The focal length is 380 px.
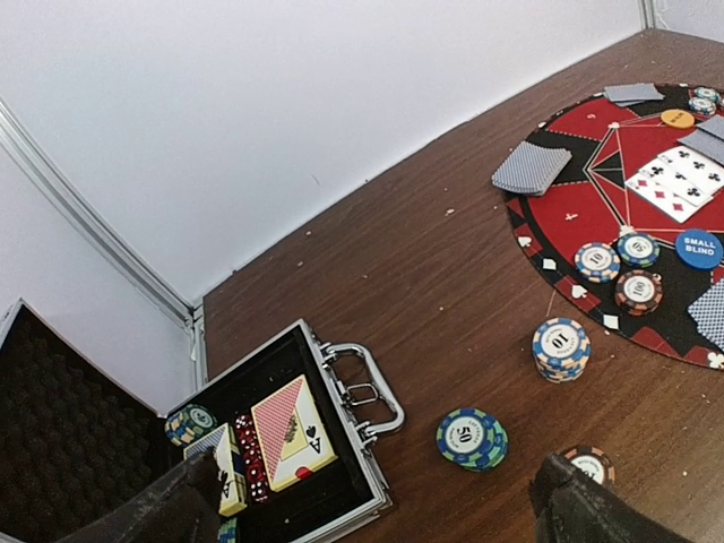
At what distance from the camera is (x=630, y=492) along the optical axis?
18.1 centimetres

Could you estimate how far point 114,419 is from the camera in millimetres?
303

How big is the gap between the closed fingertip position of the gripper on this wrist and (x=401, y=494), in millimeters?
192

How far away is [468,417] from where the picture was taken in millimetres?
247

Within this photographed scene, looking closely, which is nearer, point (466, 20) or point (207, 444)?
point (207, 444)

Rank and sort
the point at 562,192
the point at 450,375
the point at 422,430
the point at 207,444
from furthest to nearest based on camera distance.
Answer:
1. the point at 562,192
2. the point at 207,444
3. the point at 450,375
4. the point at 422,430

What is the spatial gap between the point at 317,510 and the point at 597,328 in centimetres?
25.7

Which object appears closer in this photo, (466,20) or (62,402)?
(62,402)

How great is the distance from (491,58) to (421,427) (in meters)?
0.595

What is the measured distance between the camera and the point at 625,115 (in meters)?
0.413

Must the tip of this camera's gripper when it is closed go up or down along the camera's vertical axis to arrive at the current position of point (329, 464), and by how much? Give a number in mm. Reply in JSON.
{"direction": "down", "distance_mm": 85}

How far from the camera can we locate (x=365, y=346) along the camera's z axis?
36.2 centimetres

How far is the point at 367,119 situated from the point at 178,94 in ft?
0.934

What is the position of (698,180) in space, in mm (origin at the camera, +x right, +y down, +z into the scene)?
(345, -109, 290)

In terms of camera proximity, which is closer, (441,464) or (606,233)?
(441,464)

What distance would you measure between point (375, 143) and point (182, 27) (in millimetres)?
341

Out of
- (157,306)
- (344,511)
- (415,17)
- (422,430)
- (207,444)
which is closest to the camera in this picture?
(344,511)

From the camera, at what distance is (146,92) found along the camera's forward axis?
410mm

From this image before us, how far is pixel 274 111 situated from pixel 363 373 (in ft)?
1.270

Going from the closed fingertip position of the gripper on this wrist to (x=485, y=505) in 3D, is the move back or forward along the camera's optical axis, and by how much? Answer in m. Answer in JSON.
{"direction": "forward", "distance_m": 0.129}

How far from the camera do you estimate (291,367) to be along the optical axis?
0.353m

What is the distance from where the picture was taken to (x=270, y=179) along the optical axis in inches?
21.73

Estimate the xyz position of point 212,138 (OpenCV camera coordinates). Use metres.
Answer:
(-0.227, -0.206, 0.484)

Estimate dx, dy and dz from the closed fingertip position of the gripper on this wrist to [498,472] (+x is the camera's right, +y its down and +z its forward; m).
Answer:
(0.087, 0.079, 0.141)

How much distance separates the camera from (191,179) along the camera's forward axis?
503mm

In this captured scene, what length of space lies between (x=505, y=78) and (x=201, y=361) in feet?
2.203

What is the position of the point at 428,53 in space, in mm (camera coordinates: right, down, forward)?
(89, -362, 523)
